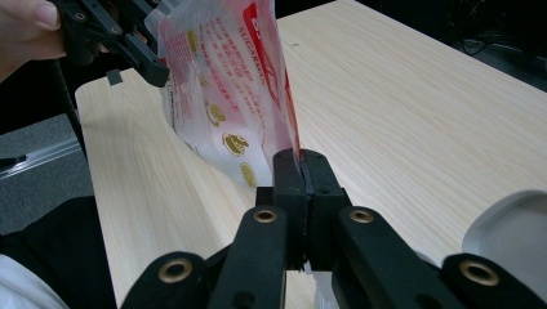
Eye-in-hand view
Operator: Give an estimate of the distance between the surface at 421,36 and the surface at 352,140. [cm] Number only.
Robot: 30.5
Operator: Am I right that the surface at 449,116 is closer to the camera than the surface at 480,186, or not? Write 1 for yes and 0 for no.
Robot: 0
Operator: Depth to the surface at 328,260, please. [cm] Number only.
Robot: 8.2
